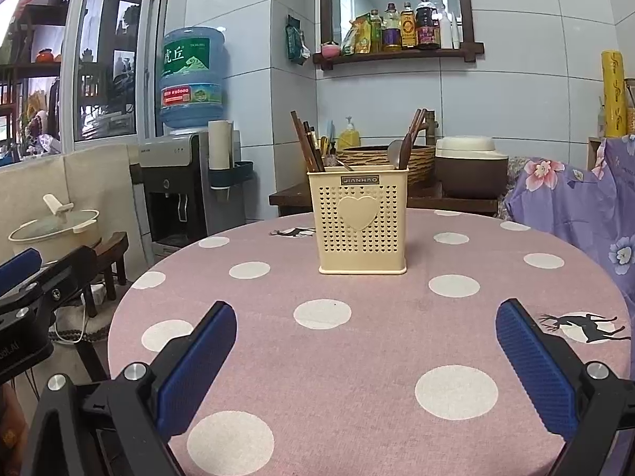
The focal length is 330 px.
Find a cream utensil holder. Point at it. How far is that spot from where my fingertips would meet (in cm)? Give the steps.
Where the fingertips would meet: at (368, 299), depth ≈ 12.9 cm
Cream utensil holder: at (361, 206), depth ≈ 45.5 cm
Forward = object depth - fingertip depth = 45.5 - 12.9 = 32.6 cm
Right of the fingertips ≈ -0.8 cm
Down from the fingertips ≈ -4.2 cm
Total distance = √(forward² + right² + down²) = √(32.6² + (-0.8)² + (-4.2)²) = 32.9 cm
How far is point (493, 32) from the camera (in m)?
1.201
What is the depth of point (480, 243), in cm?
58.9
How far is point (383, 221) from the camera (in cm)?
46.1
